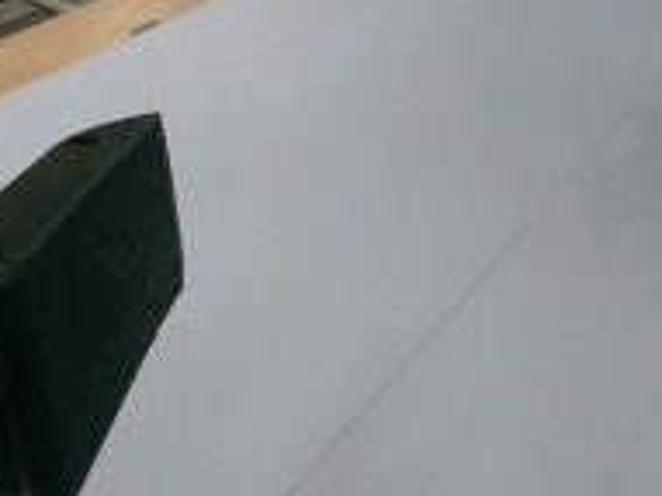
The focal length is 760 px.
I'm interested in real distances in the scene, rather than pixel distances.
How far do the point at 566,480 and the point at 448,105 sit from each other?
0.812ft

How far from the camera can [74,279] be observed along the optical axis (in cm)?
8.0

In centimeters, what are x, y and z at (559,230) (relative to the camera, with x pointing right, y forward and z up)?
(11.4, 36.2, 0.9)

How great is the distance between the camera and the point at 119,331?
0.089m

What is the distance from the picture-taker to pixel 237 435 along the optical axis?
0.942 feet

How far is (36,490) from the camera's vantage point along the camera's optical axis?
7.7 centimetres

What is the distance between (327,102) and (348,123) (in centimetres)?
2.5

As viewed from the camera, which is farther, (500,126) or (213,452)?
(500,126)

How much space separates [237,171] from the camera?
0.402m

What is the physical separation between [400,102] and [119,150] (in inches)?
14.66

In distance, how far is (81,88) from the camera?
0.464 metres

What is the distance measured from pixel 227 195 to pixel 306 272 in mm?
69

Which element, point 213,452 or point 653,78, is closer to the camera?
point 213,452

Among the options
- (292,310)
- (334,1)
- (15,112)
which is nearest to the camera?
(292,310)

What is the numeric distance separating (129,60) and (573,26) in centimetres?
30.2

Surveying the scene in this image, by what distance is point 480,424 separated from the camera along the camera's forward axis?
11.21 inches

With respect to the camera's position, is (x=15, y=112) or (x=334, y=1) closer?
(x=15, y=112)

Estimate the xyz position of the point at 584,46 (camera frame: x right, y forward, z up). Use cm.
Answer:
(17.4, 49.5, 13.8)

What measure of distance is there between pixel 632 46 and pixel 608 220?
192 mm

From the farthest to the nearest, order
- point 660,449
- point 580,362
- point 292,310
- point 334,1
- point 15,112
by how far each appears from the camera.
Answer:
point 334,1 → point 15,112 → point 292,310 → point 580,362 → point 660,449

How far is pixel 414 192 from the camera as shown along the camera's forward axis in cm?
38.6

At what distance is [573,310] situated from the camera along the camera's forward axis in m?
0.324

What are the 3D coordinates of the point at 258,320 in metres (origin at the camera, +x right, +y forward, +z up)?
(-0.029, 0.327, -0.031)
